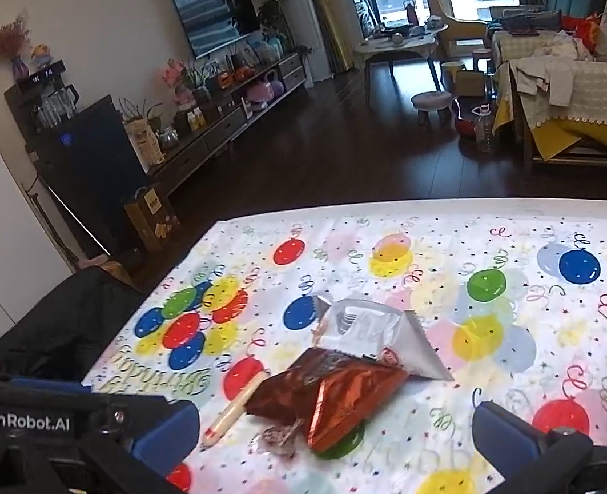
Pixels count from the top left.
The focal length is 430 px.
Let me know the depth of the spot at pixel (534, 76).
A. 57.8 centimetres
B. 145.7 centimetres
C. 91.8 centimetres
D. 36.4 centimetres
B
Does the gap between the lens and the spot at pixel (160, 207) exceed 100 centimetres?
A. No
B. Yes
B
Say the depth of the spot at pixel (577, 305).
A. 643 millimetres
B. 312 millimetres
B
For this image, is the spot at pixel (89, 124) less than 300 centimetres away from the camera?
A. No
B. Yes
B
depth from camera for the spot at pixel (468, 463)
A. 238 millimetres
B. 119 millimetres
A
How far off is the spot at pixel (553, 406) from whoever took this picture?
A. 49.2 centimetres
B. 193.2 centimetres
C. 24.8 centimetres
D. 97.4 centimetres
C
